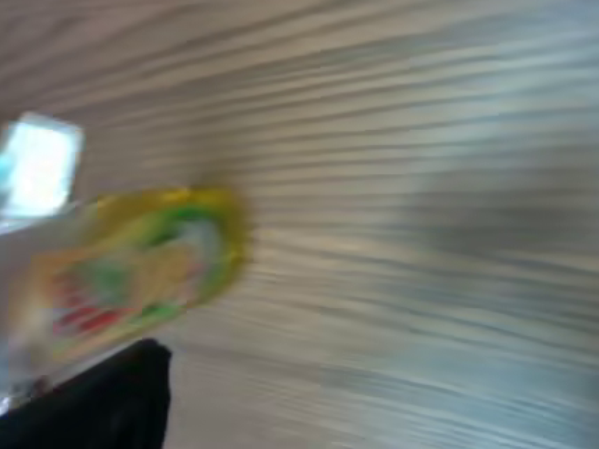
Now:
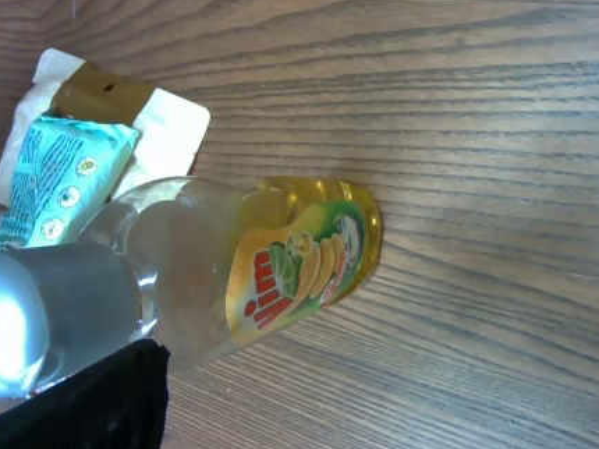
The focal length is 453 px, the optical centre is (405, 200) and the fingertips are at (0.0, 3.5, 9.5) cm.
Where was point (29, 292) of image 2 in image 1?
out of view
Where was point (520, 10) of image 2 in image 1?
out of view
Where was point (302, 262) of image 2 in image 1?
[126, 274]
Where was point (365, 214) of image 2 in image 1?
[227, 213]
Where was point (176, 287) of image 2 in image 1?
out of view
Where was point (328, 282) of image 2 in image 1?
[177, 285]
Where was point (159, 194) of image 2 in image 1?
out of view
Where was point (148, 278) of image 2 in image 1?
out of view
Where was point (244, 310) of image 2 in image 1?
[52, 329]
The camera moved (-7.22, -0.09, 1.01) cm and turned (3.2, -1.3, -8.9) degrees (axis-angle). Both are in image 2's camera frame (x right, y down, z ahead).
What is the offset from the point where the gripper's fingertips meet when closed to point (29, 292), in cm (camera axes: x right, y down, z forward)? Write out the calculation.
In image 1: out of view, so can't triangulate
Estimated depth ≈ 9.1 cm
Right of the camera = (x − centre x) × depth / focal length = (29 − 405) × 9.1 / 453 = -7.6 cm
Down from the camera = (y − centre y) × depth / focal length = (292 − 200) × 9.1 / 453 = 1.8 cm
From the fingertips = (right, down, depth) − fingertips = (-7.6, 1.8, 9.1) − (0.0, 3.5, 9.5) = (-7.6, -1.7, -0.4) cm
Between the fingers? no
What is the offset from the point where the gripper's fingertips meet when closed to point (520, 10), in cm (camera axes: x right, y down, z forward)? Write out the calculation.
In image 1: out of view, so can't triangulate
Estimated depth ≈ 21.1 cm
Right of the camera = (x − centre x) × depth / focal length = (520 − 405) × 21.1 / 453 = 5.4 cm
Down from the camera = (y − centre y) × depth / focal length = (10 − 200) × 21.1 / 453 = -8.8 cm
From the fingertips = (right, down, depth) − fingertips = (5.4, -8.8, 21.1) − (0.0, 3.5, 9.5) = (5.4, -12.3, 11.6) cm
Between the fingers? no
